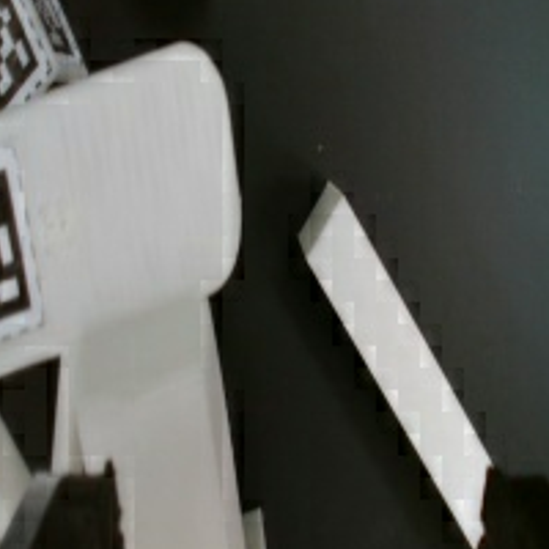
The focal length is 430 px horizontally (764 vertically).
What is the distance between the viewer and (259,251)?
200 mm

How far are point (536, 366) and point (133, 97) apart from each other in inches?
8.07

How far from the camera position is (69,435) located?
10.1cm

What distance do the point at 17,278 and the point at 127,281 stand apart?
1.01 inches

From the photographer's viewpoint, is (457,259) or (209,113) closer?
(209,113)

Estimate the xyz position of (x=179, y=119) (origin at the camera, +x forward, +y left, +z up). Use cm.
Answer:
(10.3, 2.2, 2.1)

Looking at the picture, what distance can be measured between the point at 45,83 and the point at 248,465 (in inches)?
5.03

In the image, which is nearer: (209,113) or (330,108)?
(209,113)

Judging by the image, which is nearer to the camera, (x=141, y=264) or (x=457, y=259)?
(x=141, y=264)

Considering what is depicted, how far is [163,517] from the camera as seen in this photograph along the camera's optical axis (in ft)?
0.341

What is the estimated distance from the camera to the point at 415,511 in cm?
22.2

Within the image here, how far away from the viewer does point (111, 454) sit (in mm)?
100

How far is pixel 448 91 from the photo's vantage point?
0.645 ft

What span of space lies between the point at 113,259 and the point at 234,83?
0.323 ft

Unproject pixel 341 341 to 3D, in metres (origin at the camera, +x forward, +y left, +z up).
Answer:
(0.208, -0.032, -0.018)

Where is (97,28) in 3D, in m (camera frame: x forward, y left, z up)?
(0.184, 0.075, 0.058)

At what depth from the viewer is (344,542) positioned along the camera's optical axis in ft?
0.724

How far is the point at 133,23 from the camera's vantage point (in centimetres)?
18.4

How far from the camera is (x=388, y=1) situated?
0.623 feet

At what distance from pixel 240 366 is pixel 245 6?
0.300 feet

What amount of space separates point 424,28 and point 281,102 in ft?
0.215
